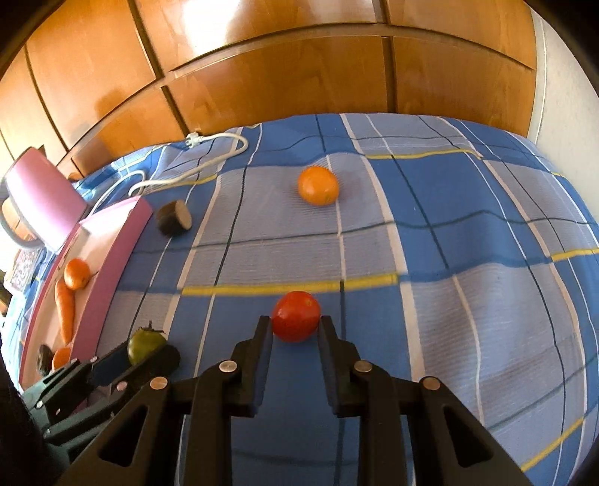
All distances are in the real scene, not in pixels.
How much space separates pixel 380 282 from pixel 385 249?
1.03 inches

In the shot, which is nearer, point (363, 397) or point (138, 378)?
point (363, 397)

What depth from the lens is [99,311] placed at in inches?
6.31

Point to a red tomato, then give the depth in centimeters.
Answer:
(296, 316), 11.3 centimeters

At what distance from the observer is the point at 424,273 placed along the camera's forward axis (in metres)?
0.136

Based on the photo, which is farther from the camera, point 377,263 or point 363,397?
point 377,263

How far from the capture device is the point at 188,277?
180 millimetres

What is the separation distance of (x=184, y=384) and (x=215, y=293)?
0.099 m

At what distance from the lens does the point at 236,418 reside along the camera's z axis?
10.6cm

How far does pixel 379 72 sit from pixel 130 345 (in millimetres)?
467

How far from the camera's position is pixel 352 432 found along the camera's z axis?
90 millimetres

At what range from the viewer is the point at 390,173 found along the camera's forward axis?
205mm

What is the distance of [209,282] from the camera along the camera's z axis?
172mm

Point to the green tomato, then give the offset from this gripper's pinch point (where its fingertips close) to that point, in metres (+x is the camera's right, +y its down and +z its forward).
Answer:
(145, 344), offset (-0.097, 0.018, -0.010)

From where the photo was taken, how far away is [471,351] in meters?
0.092

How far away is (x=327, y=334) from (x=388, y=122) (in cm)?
32.1

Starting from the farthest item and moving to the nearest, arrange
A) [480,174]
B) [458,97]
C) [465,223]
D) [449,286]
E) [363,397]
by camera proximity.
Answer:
[458,97] > [480,174] > [465,223] > [449,286] > [363,397]

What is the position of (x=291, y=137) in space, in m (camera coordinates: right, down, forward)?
(-0.002, -0.167, 0.280)

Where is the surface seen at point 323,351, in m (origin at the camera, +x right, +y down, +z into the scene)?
(0.013, 0.041, 0.097)
